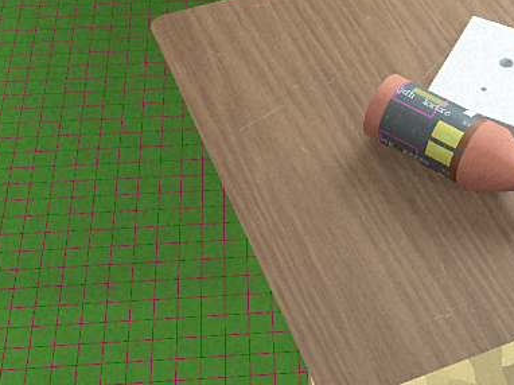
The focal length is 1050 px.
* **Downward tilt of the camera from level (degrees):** 50
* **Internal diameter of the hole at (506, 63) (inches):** 0.5
